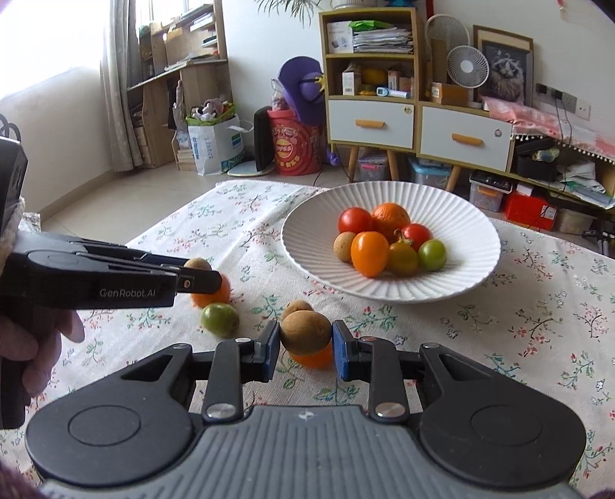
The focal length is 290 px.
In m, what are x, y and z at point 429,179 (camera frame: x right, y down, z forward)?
(0.524, -0.344, 1.089)

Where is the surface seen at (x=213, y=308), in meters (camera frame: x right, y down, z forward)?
(-0.073, 0.038, 0.218)

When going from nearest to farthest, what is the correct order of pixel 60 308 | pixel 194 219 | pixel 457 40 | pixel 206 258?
1. pixel 60 308
2. pixel 206 258
3. pixel 194 219
4. pixel 457 40

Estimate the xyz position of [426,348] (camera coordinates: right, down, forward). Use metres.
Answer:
(0.041, 0.030, 0.087)

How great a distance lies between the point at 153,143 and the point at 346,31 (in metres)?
1.644

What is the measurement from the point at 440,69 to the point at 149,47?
86.64 inches

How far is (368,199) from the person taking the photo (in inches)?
13.18

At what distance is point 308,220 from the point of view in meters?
0.301

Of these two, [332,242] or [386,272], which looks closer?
[386,272]

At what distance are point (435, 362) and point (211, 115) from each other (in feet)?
5.339

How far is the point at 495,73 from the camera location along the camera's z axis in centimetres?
82.5

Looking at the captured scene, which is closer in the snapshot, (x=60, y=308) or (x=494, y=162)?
(x=60, y=308)

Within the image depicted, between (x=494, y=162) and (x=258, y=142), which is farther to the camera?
(x=258, y=142)

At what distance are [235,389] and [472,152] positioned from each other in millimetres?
1151

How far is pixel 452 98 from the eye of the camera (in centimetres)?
84.2

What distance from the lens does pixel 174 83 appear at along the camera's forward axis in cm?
159.2

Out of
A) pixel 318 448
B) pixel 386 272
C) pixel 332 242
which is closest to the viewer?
pixel 318 448

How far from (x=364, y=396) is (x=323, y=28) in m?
1.259

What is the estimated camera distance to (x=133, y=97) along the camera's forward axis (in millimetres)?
1646

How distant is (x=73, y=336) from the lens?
0.127 metres

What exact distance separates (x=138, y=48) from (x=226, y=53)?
0.988 metres

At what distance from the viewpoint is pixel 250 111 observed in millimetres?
1565

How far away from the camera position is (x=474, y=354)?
18.3 cm
